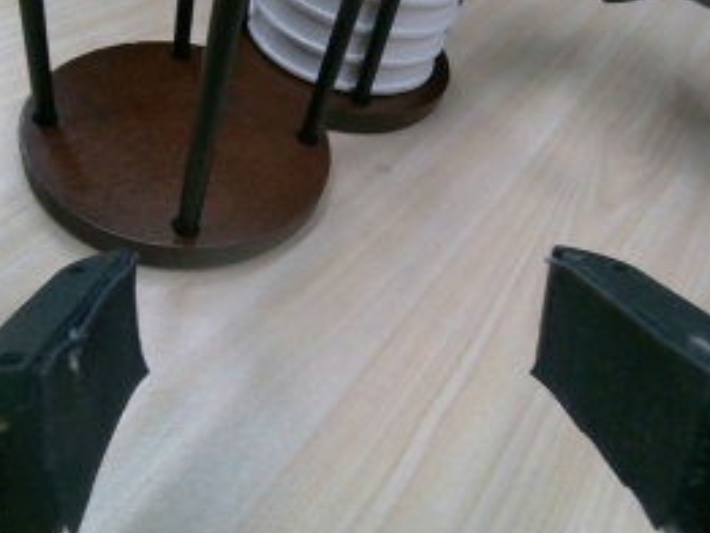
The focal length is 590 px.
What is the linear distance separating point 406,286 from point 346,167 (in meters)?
0.06

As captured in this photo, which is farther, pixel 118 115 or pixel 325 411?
pixel 118 115

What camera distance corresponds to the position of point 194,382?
15.7 cm

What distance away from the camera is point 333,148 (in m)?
0.23

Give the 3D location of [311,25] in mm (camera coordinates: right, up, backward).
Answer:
(-17, 91, -219)

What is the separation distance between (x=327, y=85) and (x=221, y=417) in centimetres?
11.2

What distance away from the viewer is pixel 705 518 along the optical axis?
74mm

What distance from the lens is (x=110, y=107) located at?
0.637ft

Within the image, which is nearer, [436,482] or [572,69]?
[436,482]

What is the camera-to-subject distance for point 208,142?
0.465 ft

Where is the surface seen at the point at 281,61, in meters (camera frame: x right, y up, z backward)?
(-0.030, 0.083, -0.234)

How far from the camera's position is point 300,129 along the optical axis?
218mm

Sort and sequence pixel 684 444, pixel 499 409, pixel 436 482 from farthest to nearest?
pixel 499 409
pixel 436 482
pixel 684 444

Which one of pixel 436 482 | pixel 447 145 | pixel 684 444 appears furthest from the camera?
pixel 447 145

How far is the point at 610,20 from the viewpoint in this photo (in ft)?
1.31

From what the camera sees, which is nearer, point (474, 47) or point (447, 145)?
point (447, 145)

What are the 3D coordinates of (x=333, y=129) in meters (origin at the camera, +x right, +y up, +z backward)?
(-0.009, 0.056, -0.239)

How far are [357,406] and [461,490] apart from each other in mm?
35

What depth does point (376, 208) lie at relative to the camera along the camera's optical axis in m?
0.22

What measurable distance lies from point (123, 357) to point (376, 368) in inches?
3.84

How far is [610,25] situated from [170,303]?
0.35 metres

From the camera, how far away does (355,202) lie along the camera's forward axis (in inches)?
8.62

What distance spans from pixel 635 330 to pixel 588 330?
1.0 cm
